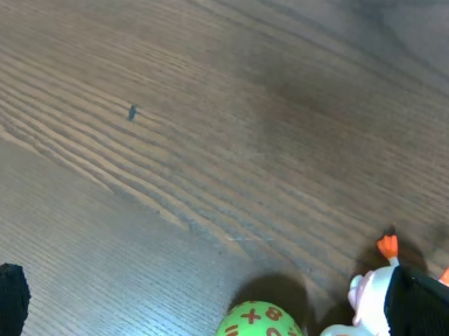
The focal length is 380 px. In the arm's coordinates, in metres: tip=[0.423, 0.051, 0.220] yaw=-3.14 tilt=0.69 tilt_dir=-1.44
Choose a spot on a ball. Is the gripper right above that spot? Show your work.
Ball: at (258, 334)
Going straight down, the gripper lands at: (225, 254)
Gap right in the picture ≈ 0.024 m
Gap up in the picture ≈ -0.049 m
Picture right, in the arm's axes = (cos(yaw), sin(yaw)) = (cos(-3.14), sin(-3.14)) = (-1.000, -0.002)
Picture up, in the arm's axes = (-sin(yaw), cos(yaw)) = (0.002, -1.000)
Move = gap right * picture right + gap up * picture up = 0.024 * (-1.000, -0.002) + (-0.049) * (0.002, -1.000) = (-0.024, 0.049) m
Target = tip + move = (0.423, 0.051) + (-0.024, 0.049) = (0.399, 0.100) m
Length of the move = sqrt((-0.024)^2 + 0.049^2) = 0.055 m
Lined up (within 0.02 m)? 0.055 >= 0.02, so no
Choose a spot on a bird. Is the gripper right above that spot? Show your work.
Bird: at (366, 309)
Going straight down, the gripper lands at: (225, 254)
Gap right in the picture ≈ 0.100 m
Gap up in the picture ≈ -0.034 m
Picture right, in the arm's axes = (cos(yaw), sin(yaw)) = (cos(-3.14), sin(-3.14)) = (-1.000, -0.002)
Picture up, in the arm's axes = (-sin(yaw), cos(yaw)) = (0.002, -1.000)
Move = gap right * picture right + gap up * picture up = 0.100 * (-1.000, -0.002) + (-0.034) * (0.002, -1.000) = (-0.100, 0.034) m
Target = tip + move = (0.423, 0.051) + (-0.100, 0.034) = (0.323, 0.085) m
Length of the move = sqrt((-0.100)^2 + 0.034^2) = 0.106 m
Lined up (within 0.02 m)? 0.106 >= 0.02, so no
